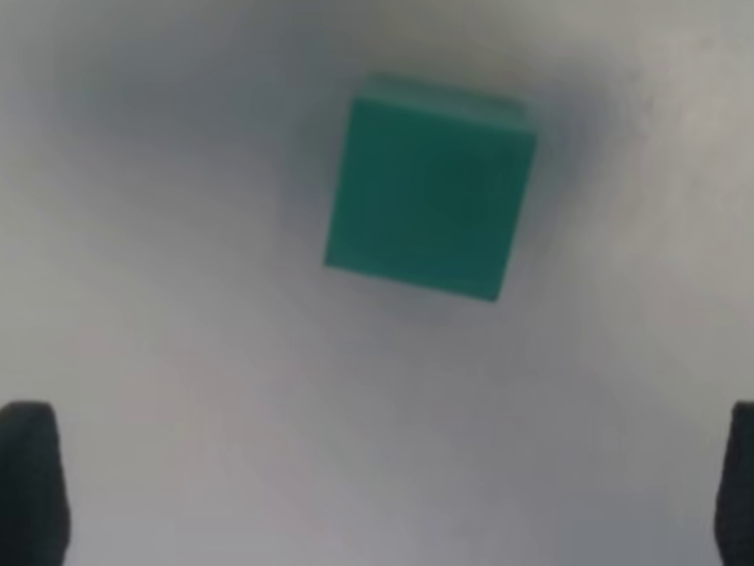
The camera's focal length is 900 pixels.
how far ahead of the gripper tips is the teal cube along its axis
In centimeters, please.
That'd be 8.7 centimetres.

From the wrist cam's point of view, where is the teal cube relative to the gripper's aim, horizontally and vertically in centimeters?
1.1 centimetres right and 0.9 centimetres up to line up with the teal cube.

